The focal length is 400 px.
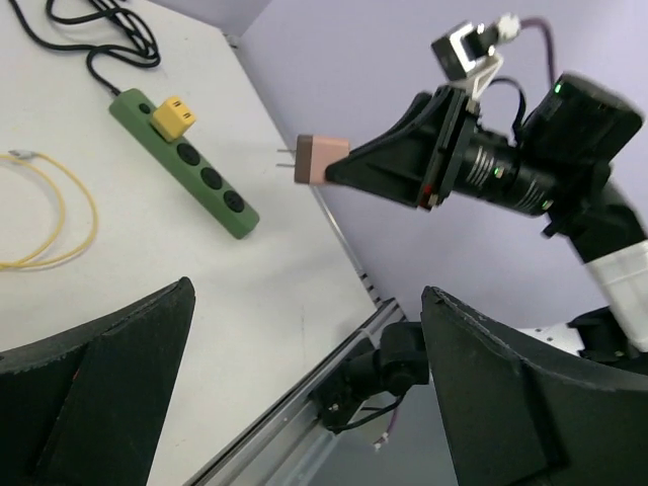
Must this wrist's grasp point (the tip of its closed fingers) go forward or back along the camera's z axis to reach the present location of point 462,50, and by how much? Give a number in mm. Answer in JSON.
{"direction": "forward", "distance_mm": 177}

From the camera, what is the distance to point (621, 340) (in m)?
0.448

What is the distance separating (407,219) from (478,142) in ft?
1.655

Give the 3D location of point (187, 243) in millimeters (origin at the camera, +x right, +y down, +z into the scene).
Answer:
(-176, -3, 516)

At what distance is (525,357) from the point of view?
8.1 cm

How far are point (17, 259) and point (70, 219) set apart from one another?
6.9 centimetres

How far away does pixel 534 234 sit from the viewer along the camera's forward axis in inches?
28.40

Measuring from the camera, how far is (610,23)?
60.7 centimetres

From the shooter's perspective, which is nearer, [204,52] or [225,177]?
[225,177]

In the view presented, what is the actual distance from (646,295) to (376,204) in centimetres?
54.2

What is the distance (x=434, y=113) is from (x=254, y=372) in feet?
1.214

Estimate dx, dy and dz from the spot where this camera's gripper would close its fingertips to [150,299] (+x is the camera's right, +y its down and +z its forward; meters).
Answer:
(-0.047, -0.001, -0.027)

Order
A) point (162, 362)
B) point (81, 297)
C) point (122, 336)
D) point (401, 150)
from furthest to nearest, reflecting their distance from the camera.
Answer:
point (81, 297) > point (401, 150) > point (162, 362) > point (122, 336)

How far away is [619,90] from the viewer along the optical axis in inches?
24.26

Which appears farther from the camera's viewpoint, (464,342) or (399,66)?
(399,66)

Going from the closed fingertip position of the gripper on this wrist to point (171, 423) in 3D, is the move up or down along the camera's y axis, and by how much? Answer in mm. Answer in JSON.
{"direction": "down", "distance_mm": 161}

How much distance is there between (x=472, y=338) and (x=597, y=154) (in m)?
0.304

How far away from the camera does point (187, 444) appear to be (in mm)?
396

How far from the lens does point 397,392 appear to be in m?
0.556

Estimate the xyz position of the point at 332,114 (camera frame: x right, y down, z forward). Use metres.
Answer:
(0.022, -0.284, 0.861)

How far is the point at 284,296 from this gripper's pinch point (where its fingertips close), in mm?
472

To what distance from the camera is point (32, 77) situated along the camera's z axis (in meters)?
0.452

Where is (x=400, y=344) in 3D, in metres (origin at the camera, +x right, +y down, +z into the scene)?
(0.107, 0.136, 0.542)

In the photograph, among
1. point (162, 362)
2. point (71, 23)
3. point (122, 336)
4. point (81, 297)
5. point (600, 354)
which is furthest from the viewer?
point (71, 23)

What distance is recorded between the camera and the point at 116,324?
3.89 inches

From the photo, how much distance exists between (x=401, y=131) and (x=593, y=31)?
52.6 cm

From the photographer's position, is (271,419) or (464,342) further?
(271,419)
